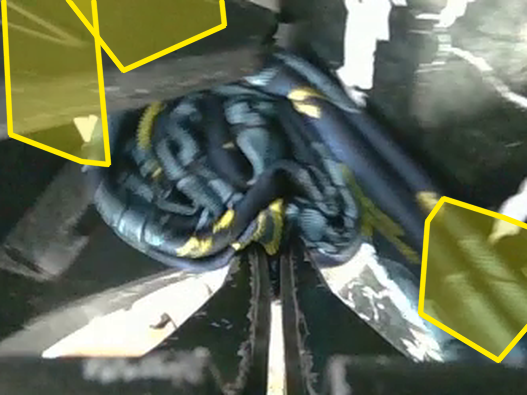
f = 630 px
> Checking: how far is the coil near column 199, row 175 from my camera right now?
13.6 cm
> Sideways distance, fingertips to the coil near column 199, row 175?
left 1.7 cm
